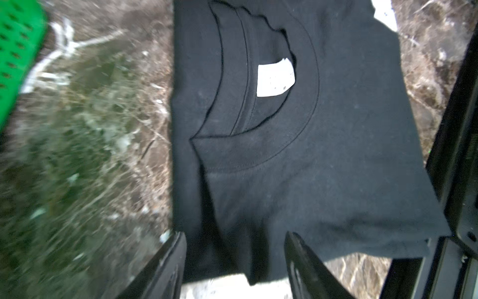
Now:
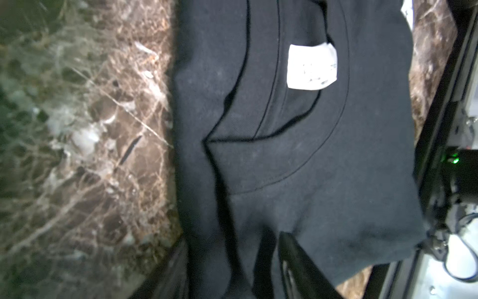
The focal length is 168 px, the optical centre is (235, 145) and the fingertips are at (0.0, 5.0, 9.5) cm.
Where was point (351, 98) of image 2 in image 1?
[323, 97]
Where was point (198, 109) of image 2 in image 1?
[186, 119]
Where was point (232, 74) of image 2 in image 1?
[211, 93]
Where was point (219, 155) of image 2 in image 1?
[199, 146]
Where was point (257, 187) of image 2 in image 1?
[231, 171]
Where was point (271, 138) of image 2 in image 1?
[242, 134]
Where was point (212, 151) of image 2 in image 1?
[194, 144]
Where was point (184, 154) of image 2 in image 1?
[176, 149]
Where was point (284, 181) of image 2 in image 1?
[257, 167]
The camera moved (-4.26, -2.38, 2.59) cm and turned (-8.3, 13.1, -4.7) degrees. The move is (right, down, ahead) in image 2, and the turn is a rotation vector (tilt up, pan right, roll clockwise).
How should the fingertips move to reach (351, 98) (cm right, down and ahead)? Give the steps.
In image 1: (323, 97)
Lens distortion: small
Corrected for the turn = (323, 97) rotated by (8.3, -13.1, 4.7) degrees = (286, 81)
Parallax in x = 286 - 351 = -65 px
Pixels from centre = 286 - 235 = 51 px
Depth = (focal length * move right - pixels from centre * move ahead) / parallax = (168 * (-4.26) - 51 * 2.59) / (-65) = (-715.68 - 132.09) / (-65) = -847.77 / (-65) = 13.0 cm
Right of the camera ≈ 9.0 cm
Down from the camera ≈ -3.4 cm
Offset = (right, down, depth) - fingertips = (9.0, -3.4, 13.0) - (0.0, 5.0, 9.5) = (9.0, -8.4, 3.5) cm
Between the fingers? no
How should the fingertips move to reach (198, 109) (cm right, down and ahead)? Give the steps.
In image 1: (186, 119)
Lens distortion: small
Corrected for the turn = (186, 119) rotated by (8.3, -13.1, 4.7) degrees = (141, 83)
Parallax in x = 141 - 198 = -57 px
Pixels from centre = 141 - 235 = -94 px
Depth = (focal length * move right - pixels from centre * move ahead) / parallax = (168 * (-4.26) - (-94) * 2.59) / (-57) = (-715.68 - (-243.46)) / (-57) = -472.22 / (-57) = 8.3 cm
Right of the camera = (x - centre x) * depth / focal length = (198 - 235) * 8.3 / 168 = -1.8 cm
Down from the camera = (y - centre y) * depth / focal length = (109 - 145) * 8.3 / 168 = -1.8 cm
Offset = (right, down, depth) - fingertips = (-1.8, -1.8, 8.3) - (0.0, 5.0, 9.5) = (-1.8, -6.8, -1.2) cm
Between the fingers? no
